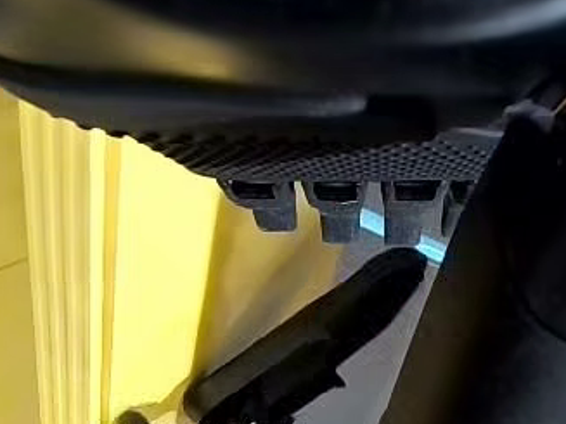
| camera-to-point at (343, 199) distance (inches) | 4.9 |
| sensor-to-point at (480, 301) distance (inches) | 2.3 |
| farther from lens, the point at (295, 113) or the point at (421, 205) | point at (421, 205) |
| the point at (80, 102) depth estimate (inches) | 2.8 |
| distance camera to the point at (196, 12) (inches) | 2.1 |
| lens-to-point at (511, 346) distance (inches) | 2.2 |
